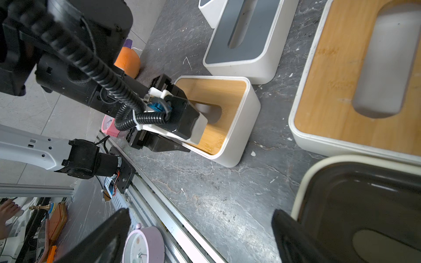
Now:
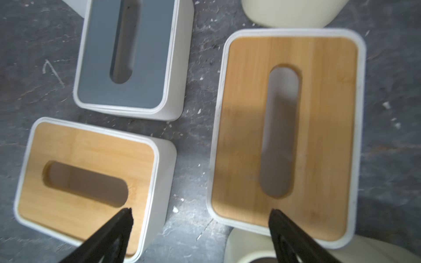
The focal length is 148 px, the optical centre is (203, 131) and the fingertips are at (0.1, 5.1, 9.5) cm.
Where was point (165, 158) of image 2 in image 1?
[251, 102]
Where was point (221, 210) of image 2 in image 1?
[303, 128]
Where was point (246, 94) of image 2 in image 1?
[347, 32]
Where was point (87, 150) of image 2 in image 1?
[201, 90]
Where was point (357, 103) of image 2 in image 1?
out of view
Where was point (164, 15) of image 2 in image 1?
out of view
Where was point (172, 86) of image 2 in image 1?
[272, 44]
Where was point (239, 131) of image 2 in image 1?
[334, 64]
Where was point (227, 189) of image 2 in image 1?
[313, 111]
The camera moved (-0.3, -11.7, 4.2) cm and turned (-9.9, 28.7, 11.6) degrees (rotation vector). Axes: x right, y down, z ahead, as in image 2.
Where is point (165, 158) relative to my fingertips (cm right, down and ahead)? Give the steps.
Same point in image 1: (251, 102)
Lens distortion: small
Corrected for the turn = (251, 102) rotated by (9.9, -28.7, -11.6) degrees = (166, 73)
Disparity in y = 73 - 158 = -85 px
Pixels from centre = 73 - 131 = -58 px
Depth = (focal length * move down - pixels from centre * move ahead) / disparity = (148 * (-11.7) - (-58) * 4.2) / (-85) = (-1731.6 - (-243.6)) / (-85) = -1488 / (-85) = 17.5 cm
Right of the camera ≈ -4.5 cm
Down from the camera ≈ 2.9 cm
Offset = (right, down, depth) - fingertips = (-4.5, 2.9, 17.5) - (0.1, 5.1, 9.5) = (-4.6, -2.2, 8.0) cm
Is that point where the fingertips would close? no
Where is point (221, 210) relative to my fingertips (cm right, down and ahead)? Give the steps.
Same point in image 1: (303, 128)
Lens distortion: small
Corrected for the turn = (303, 128) rotated by (9.9, -28.7, -11.6) degrees = (214, 94)
Disparity in y = 94 - 210 = -116 px
Pixels from centre = 94 - 131 = -37 px
Depth = (focal length * move down - pixels from centre * move ahead) / disparity = (148 * (-11.7) - (-37) * 4.2) / (-116) = (-1731.6 - (-155.4)) / (-116) = -1576.2 / (-116) = 13.6 cm
Right of the camera ≈ 1.7 cm
Down from the camera ≈ 6.8 cm
Offset = (right, down, depth) - fingertips = (1.7, 6.8, 13.6) - (0.1, 5.1, 9.5) = (1.6, 1.7, 4.1) cm
Is that point where the fingertips would close? no
